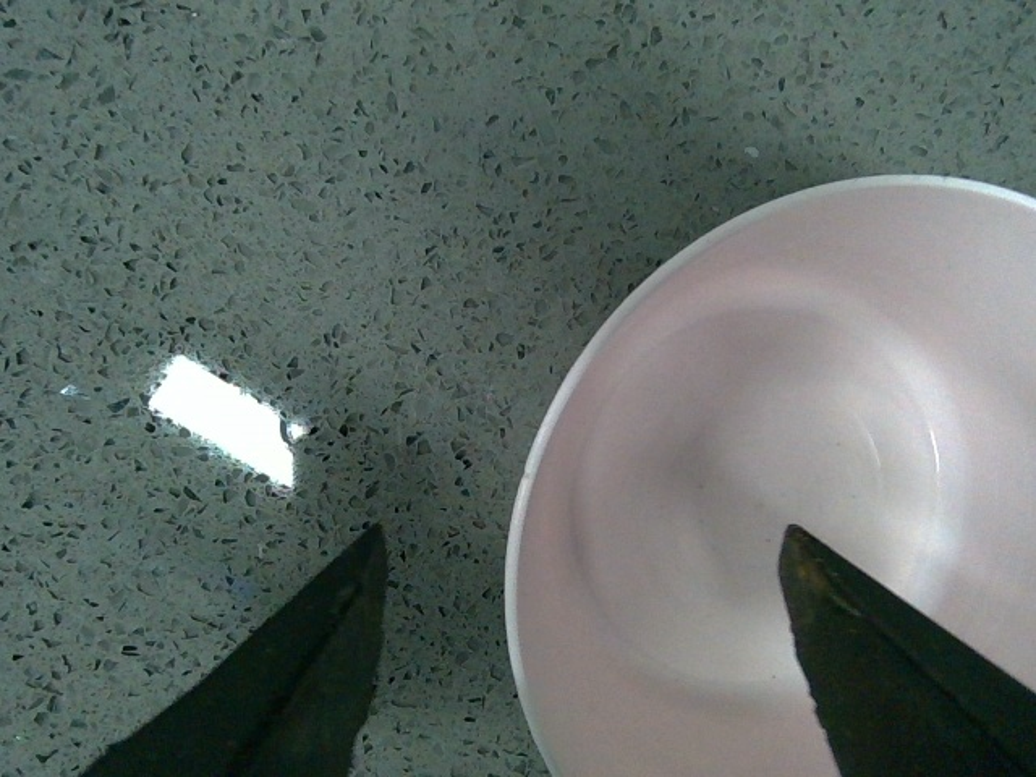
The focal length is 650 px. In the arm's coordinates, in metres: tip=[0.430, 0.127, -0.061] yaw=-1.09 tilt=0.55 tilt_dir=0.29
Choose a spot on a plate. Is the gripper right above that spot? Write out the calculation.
Plate: at (821, 368)
Where the gripper would land: (542, 512)
Offset right in the image ≈ 0.060 m
Offset up in the image ≈ 0.030 m
Image right, in the arm's axes = (cos(yaw), sin(yaw)) = (cos(-1.09), sin(-1.09)) = (0.462, -0.887)
Image up, in the arm's axes = (-sin(yaw), cos(yaw)) = (0.887, 0.462)
Move = offset right × image right + offset up × image up = 0.060 × (0.462, -0.887) + 0.030 × (0.887, 0.462) = (0.054, -0.039) m
New position = tip + move = (0.430, 0.127) + (0.054, -0.039) = (0.484, 0.088) m
Distance to move = √(0.054² + (-0.039)²) = 0.067 m
Lined up (within 0.02 m)? 0.067 ≥ 0.02, so no
